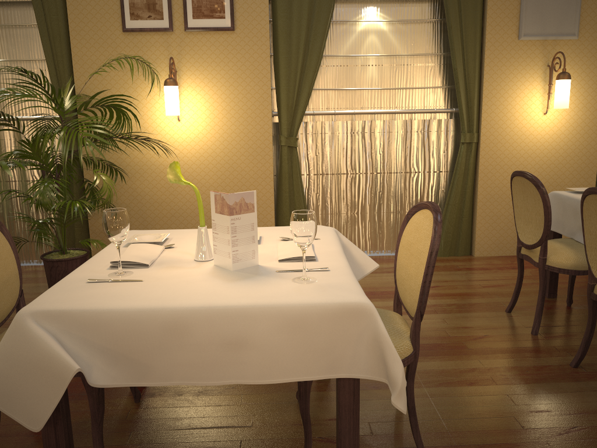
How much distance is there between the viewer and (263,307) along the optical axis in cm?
149

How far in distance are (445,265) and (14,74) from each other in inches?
163

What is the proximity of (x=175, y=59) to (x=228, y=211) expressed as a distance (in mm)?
2997

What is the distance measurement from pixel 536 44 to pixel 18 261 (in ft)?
14.1

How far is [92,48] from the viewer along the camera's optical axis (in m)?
4.30

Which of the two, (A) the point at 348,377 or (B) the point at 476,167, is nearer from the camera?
(A) the point at 348,377

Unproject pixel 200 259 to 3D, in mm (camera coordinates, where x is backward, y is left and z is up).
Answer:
(-1944, 369, -133)

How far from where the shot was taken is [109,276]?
178 centimetres

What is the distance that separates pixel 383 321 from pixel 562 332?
1656mm

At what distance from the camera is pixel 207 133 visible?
4473 millimetres

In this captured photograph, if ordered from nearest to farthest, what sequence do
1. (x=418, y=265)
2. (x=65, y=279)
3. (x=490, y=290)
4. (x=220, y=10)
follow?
(x=65, y=279), (x=418, y=265), (x=490, y=290), (x=220, y=10)

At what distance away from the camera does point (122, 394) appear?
2.47m

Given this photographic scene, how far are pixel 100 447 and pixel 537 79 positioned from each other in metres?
4.35

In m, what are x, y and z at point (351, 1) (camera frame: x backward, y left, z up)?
(-4.53, -0.47, 1.95)

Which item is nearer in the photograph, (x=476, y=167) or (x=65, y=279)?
(x=65, y=279)

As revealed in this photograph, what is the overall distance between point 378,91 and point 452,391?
300 cm

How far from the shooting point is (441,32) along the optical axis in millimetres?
4608

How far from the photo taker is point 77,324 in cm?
148

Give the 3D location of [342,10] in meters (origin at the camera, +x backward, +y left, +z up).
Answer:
(-4.54, -0.39, 1.87)

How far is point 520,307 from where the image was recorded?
3.51 meters

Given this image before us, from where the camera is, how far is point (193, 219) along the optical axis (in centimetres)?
462

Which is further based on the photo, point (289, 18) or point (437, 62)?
point (437, 62)

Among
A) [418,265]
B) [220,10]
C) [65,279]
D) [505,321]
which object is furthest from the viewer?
[220,10]
